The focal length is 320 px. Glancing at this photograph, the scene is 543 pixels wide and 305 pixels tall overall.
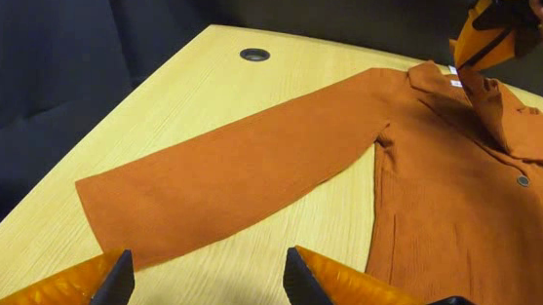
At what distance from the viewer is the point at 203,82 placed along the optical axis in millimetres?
433

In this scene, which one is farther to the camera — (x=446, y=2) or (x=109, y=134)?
(x=446, y=2)

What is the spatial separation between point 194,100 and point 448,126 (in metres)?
0.367

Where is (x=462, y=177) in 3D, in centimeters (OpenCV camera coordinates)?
(23.5, 3.9, 32.9)

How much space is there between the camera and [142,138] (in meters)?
0.324

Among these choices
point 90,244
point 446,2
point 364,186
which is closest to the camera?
point 90,244

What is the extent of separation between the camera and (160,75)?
1.442 feet

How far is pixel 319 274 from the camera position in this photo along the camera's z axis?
0.416 feet

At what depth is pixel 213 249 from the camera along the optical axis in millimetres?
235

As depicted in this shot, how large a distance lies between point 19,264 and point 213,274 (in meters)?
0.165

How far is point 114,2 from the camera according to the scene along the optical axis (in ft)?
1.690

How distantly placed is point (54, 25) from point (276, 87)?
466 millimetres

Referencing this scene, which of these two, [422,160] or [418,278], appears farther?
[422,160]

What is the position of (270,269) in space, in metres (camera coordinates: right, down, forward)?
(0.003, 0.104, 0.229)

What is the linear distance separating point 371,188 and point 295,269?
0.199 m

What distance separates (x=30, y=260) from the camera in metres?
0.186

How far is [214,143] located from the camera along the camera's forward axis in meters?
0.329

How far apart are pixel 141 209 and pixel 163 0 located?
0.531 m

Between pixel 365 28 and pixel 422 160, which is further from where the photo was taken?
pixel 365 28

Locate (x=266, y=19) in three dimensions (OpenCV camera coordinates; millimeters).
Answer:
(0, -302, 574)

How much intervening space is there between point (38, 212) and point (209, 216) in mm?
162

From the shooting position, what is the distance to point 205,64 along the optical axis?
1.559ft

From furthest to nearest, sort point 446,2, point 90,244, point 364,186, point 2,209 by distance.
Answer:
point 2,209, point 446,2, point 364,186, point 90,244
